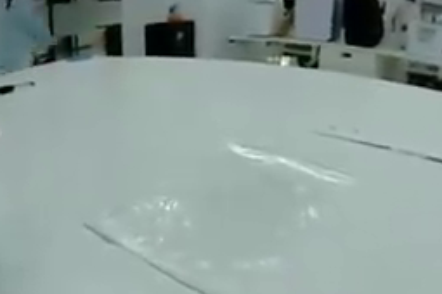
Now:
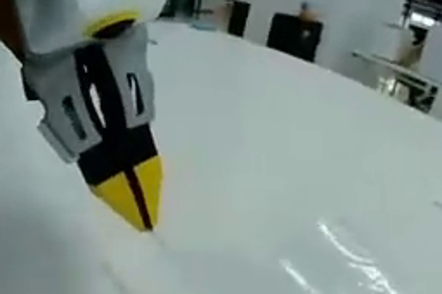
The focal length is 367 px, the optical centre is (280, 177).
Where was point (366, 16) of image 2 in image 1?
[234, 1]
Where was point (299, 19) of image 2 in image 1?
[169, 23]
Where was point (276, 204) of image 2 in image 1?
[156, 174]
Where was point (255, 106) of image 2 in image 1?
[132, 105]
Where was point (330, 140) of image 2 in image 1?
[207, 112]
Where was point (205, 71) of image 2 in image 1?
[83, 92]
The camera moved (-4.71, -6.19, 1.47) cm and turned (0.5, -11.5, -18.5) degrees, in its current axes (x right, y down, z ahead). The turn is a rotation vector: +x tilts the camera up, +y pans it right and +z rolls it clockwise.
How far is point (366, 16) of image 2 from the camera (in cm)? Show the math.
Same point in image 1: (234, 1)
Lens distortion: too large to triangulate
Depth ≈ 233.2 cm
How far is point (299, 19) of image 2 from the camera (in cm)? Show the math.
Same point in image 1: (169, 23)
Lens distortion: too large to triangulate
Depth ≈ 223.0 cm
